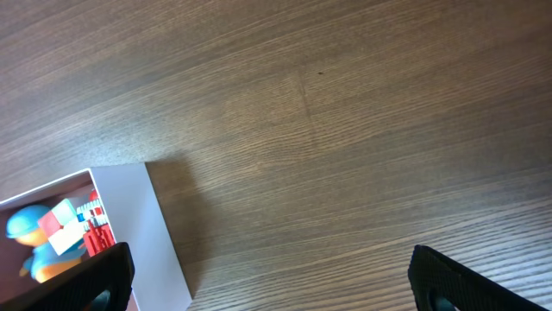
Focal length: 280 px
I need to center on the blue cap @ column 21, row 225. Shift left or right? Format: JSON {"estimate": "left"}
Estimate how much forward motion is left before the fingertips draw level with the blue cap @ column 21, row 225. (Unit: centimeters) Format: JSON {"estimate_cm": 19.2}
